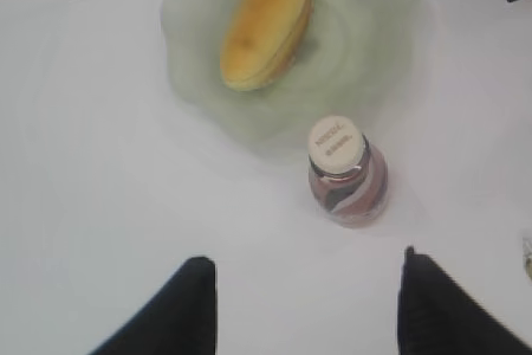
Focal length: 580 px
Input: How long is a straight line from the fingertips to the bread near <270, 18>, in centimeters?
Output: Something like 37.4 centimeters.
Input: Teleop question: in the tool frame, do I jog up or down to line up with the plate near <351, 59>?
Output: It's down.
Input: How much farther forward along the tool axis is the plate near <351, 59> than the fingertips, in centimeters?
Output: Still 40.5 centimeters.
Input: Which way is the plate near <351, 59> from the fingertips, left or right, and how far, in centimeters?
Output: Just about 4.4 centimeters right.
